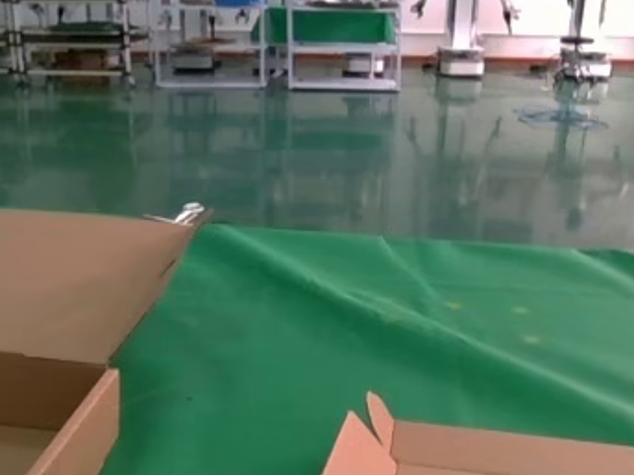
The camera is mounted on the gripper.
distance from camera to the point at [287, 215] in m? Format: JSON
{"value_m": 2.87}
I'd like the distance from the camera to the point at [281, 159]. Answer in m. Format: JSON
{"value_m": 3.59}
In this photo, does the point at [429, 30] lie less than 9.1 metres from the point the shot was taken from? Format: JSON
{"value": true}
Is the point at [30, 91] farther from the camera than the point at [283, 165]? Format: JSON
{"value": true}
